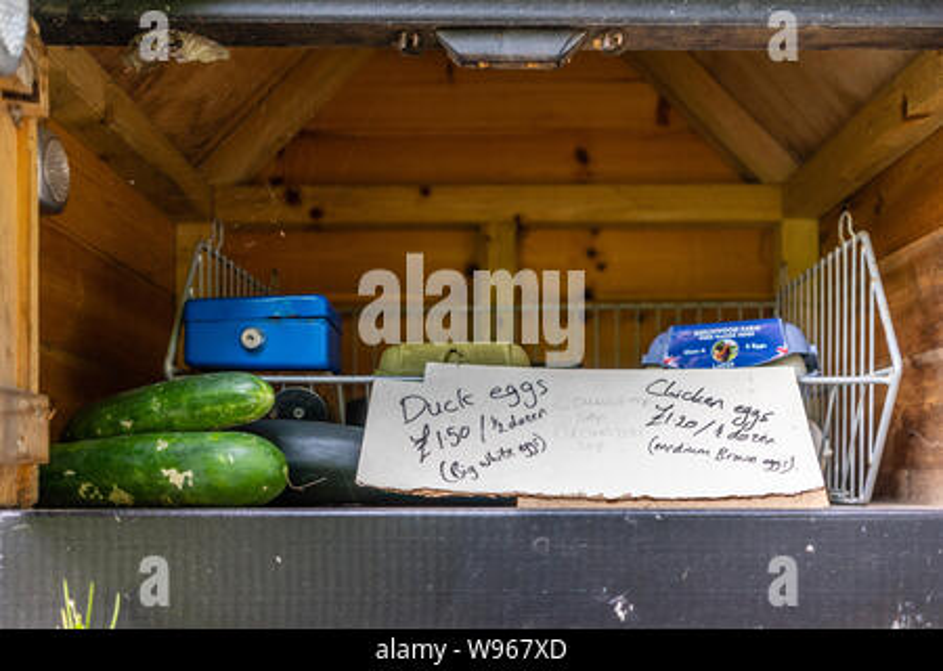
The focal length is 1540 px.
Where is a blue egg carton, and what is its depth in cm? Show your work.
Location: (730, 344)
Opposite edges: (648, 349), (812, 344)
Span in the image = √((812 − 648)² + (349 − 344)²) = 164 px
Physical span ≈ 15.4 cm
Depth = focal length × physical span ÷ span in the image = 1540 × 15.4 ÷ 164 = 144.6 cm
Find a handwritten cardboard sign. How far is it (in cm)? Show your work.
Location: (591, 433)
Opposite edges: (369, 433), (809, 437)
Span in the image = √((809 − 369)² + (437 − 433)²) = 440 px
Physical span ≈ 37.4 cm
Depth = focal length × physical span ÷ span in the image = 1540 × 37.4 ÷ 440 = 130.9 cm
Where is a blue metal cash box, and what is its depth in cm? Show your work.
Location: (262, 334)
Opposite edges: (187, 332), (340, 334)
Span in the image = √((340 − 187)² + (334 − 332)²) = 153 px
Physical span ≈ 15.5 cm
Depth = focal length × physical span ÷ span in the image = 1540 × 15.5 ÷ 153 = 156.0 cm
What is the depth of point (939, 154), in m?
1.486
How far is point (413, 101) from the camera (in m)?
2.035
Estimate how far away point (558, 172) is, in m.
2.024
